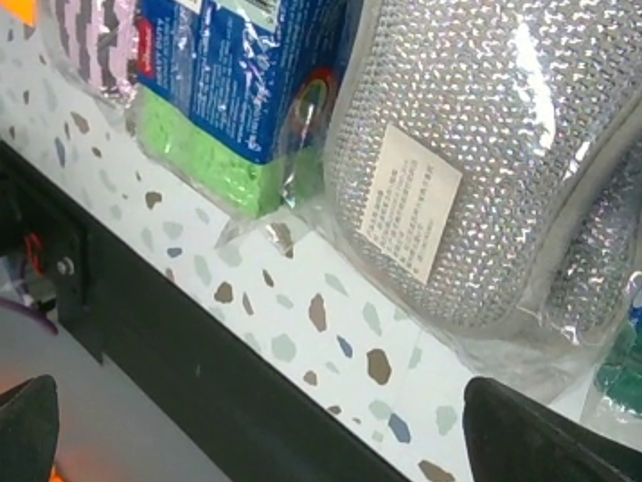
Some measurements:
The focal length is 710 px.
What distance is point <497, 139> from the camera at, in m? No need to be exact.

0.19 meters

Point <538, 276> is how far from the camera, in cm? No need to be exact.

19 centimeters

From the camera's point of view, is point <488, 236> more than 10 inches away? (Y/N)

N

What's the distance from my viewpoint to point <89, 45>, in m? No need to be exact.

0.31 meters

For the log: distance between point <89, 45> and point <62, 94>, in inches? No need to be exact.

6 inches

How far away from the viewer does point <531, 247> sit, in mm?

191 millimeters

